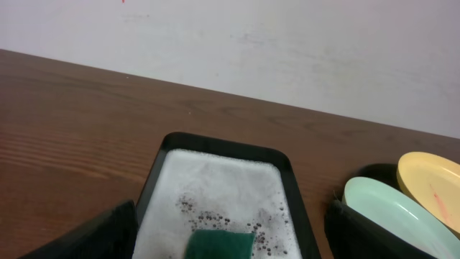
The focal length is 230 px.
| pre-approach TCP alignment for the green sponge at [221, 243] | left 0.4 in; down 5.0 in |
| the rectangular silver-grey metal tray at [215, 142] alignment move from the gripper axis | left 0.9 in; down 3.9 in |
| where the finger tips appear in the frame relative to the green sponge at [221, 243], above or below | above |
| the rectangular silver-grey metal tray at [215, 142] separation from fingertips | 10.0 in |
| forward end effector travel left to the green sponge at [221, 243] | 3.3 in |
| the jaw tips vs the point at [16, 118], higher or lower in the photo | lower |
